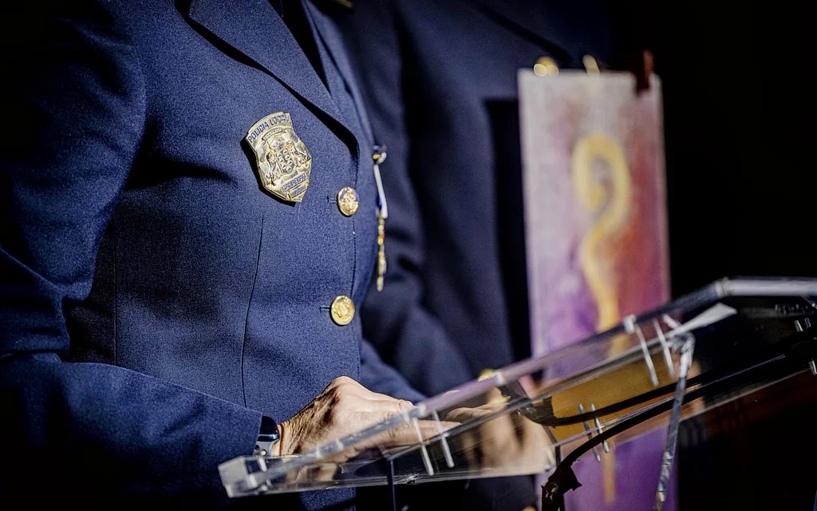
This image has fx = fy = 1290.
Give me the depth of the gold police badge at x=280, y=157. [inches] approximately 41.0 in
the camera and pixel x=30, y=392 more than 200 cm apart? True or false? false
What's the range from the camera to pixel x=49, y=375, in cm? approximately 93.2 cm
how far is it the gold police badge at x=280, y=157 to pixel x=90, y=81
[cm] approximately 16.5 cm
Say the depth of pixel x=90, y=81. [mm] approximately 959 mm
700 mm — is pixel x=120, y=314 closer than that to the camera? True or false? false
